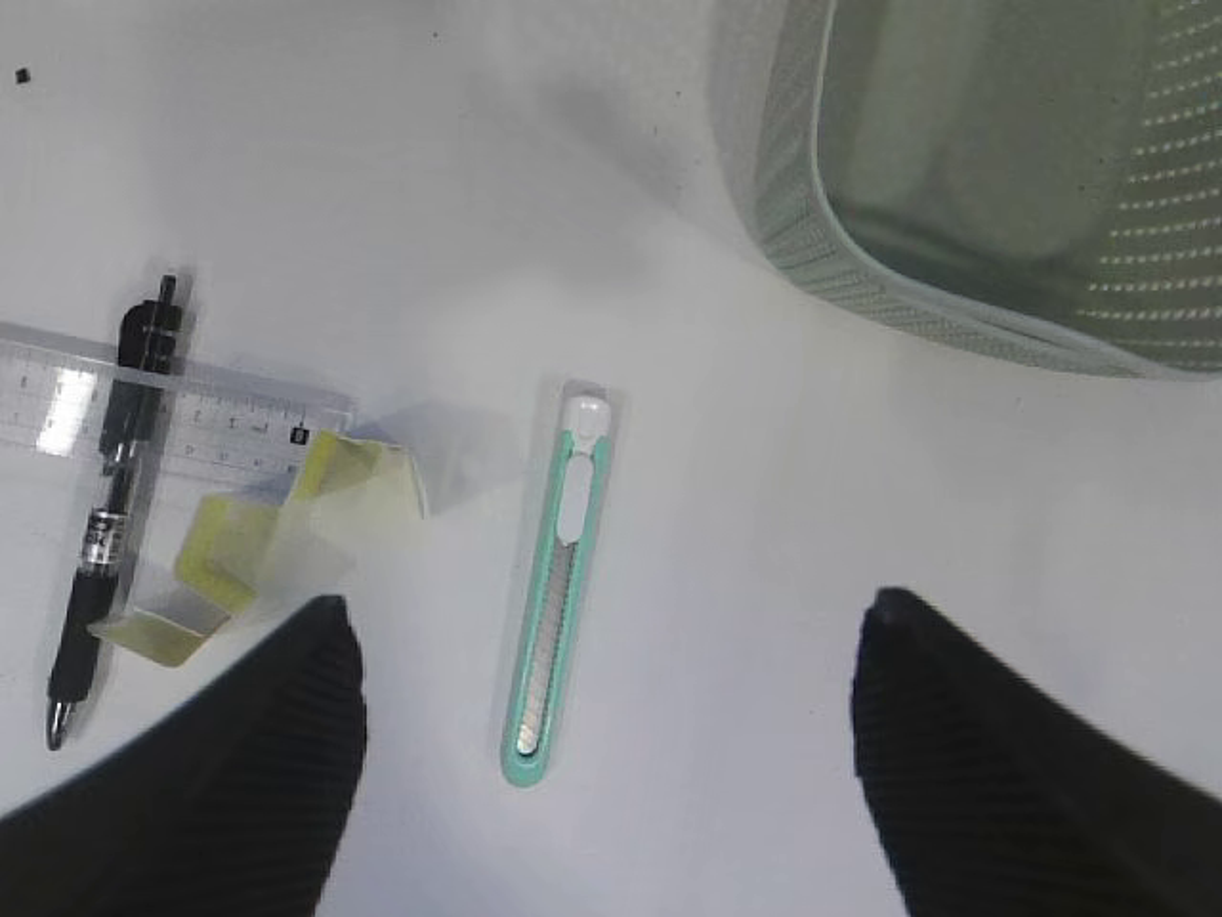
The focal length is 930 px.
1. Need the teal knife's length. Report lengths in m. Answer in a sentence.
It's 0.130 m long.
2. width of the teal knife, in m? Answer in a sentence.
My estimate is 0.018 m.
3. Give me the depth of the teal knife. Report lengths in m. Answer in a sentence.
The depth is 0.307 m.
